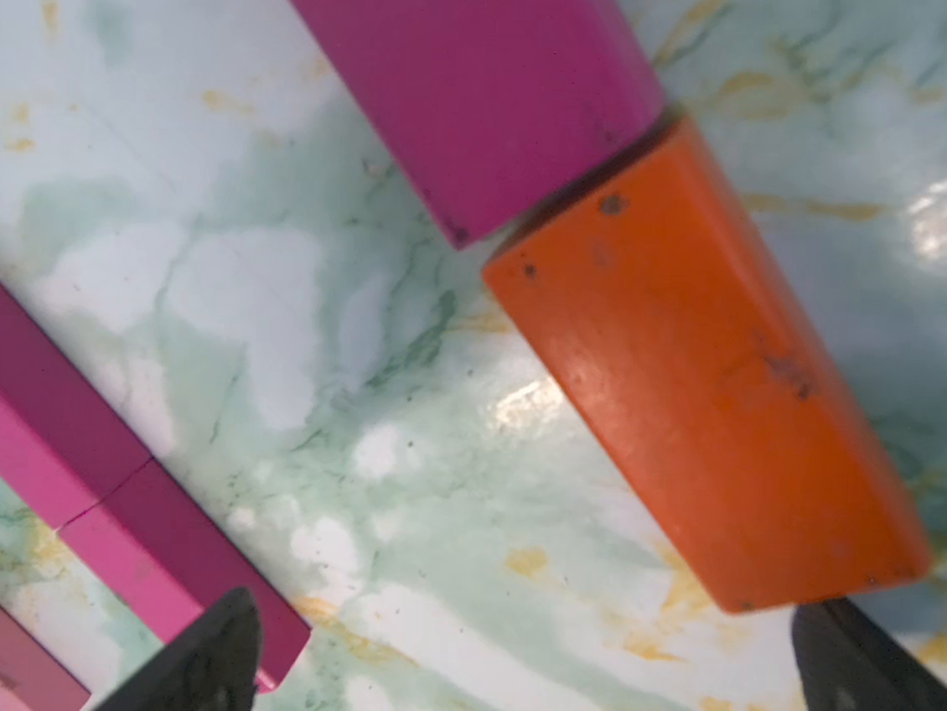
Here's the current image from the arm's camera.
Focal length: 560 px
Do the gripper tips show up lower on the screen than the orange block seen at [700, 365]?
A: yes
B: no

A

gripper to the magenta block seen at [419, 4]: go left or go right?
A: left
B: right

A

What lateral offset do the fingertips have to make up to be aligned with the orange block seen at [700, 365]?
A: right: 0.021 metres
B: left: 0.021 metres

A

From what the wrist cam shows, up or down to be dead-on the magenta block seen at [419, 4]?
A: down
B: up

B

